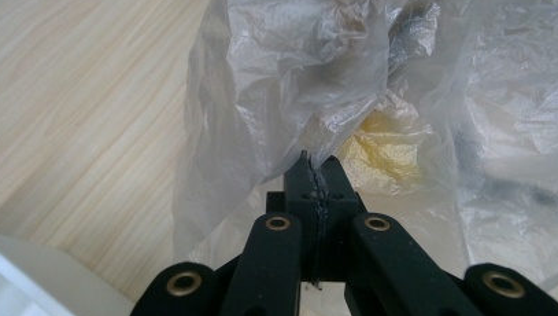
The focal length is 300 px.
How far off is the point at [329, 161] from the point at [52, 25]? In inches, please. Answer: 12.1
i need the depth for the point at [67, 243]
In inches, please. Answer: 7.9
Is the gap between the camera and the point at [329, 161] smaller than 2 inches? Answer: No.
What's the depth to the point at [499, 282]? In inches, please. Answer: 2.3
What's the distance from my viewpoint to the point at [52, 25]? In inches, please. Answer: 11.0
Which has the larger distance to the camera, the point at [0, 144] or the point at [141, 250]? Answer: point at [0, 144]
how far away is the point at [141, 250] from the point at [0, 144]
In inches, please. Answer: 5.9
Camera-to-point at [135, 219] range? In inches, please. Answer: 8.0
